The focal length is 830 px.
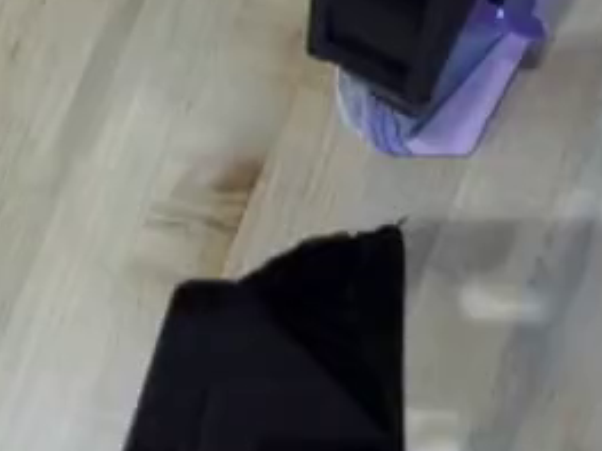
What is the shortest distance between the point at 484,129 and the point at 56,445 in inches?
9.95

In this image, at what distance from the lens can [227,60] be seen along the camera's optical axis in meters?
0.416

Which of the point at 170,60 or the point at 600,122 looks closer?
the point at 600,122

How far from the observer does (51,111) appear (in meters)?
0.436

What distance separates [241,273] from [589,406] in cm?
17.2

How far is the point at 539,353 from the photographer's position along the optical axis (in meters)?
0.369

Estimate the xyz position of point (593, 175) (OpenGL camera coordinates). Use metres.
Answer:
(0.134, 0.023, -0.369)

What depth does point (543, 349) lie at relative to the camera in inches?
14.52

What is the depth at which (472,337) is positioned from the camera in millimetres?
377

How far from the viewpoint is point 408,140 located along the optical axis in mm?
356

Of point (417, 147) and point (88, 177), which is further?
point (88, 177)

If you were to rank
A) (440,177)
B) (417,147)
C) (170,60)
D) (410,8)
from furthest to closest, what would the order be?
1. (170,60)
2. (440,177)
3. (417,147)
4. (410,8)

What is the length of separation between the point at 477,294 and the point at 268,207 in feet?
0.353

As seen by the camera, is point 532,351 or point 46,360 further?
point 46,360

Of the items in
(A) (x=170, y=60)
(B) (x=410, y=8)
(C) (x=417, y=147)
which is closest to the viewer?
(B) (x=410, y=8)

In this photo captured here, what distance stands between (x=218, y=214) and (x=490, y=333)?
0.465ft

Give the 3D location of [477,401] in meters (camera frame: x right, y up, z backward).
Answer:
(0.080, -0.080, -0.374)

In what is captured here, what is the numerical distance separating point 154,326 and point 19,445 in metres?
0.087

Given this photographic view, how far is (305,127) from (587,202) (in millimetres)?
138

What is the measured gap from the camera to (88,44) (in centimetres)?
43.5

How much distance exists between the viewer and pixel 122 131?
1.399 feet

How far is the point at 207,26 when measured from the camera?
1.379 feet

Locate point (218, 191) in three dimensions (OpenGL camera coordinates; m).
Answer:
(-0.039, 0.017, -0.412)
